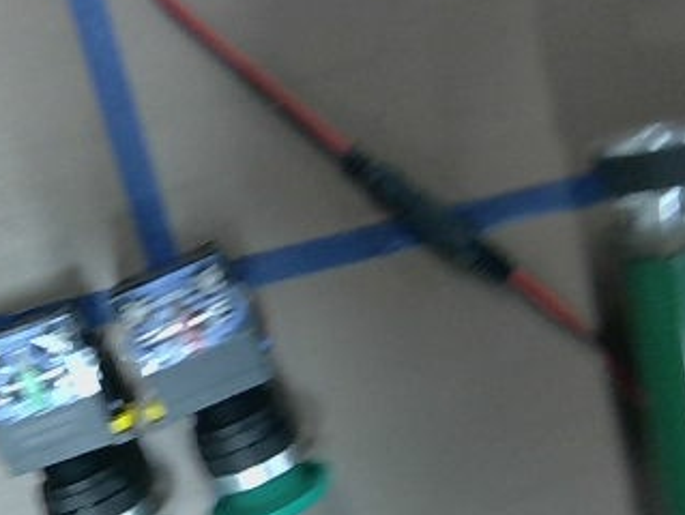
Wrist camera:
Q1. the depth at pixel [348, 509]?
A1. 12.2 inches

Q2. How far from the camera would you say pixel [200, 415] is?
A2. 10.8 inches

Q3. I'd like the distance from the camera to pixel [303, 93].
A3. 11.4 inches

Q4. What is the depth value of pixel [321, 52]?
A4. 11.4 inches

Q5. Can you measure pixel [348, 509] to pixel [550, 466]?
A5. 2.5 inches

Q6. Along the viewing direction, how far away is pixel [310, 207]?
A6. 11.6 inches

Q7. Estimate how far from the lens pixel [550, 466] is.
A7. 12.5 inches

